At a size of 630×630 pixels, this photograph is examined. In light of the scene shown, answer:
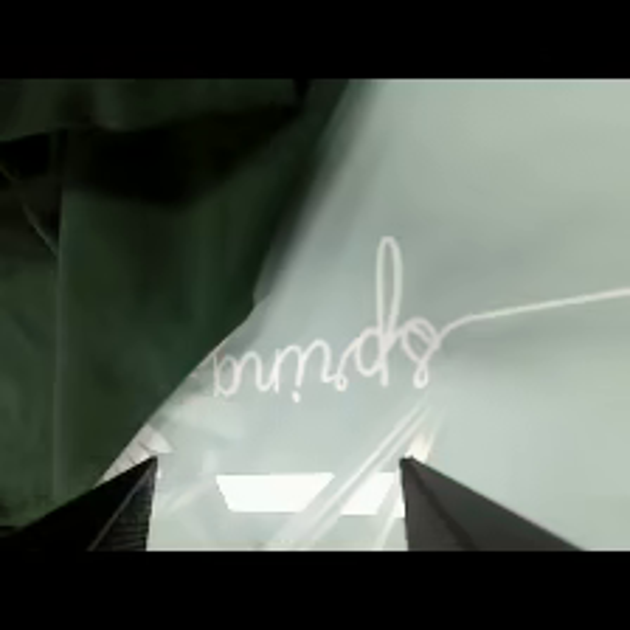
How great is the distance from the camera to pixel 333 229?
7.91 inches

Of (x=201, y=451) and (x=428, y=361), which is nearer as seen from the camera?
(x=428, y=361)

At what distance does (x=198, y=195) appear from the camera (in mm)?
209

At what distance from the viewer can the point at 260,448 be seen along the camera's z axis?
0.265 metres

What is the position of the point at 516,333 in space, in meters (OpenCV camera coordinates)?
(0.068, -0.005, 0.181)

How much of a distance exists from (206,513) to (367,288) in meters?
0.152

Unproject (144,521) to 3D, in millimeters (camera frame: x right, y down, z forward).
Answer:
(-36, 48, 180)

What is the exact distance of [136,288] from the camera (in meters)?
0.232

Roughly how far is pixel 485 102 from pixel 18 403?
269mm

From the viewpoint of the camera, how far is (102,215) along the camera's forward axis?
0.720 ft

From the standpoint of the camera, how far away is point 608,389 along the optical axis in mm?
173

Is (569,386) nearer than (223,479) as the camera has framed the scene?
Yes

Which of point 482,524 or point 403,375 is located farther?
point 403,375

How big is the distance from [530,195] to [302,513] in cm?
15.7

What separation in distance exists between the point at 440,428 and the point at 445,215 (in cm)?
7.0

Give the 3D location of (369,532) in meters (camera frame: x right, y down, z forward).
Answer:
(0.037, 0.070, 0.246)

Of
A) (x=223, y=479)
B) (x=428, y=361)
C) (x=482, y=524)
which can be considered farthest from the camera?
(x=223, y=479)

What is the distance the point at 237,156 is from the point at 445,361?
3.52 inches

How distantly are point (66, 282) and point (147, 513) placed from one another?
0.099 metres

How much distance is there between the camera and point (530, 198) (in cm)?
16.3

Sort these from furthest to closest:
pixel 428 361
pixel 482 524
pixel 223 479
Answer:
1. pixel 223 479
2. pixel 428 361
3. pixel 482 524

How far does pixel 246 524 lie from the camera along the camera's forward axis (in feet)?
0.952

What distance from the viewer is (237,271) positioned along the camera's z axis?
221mm
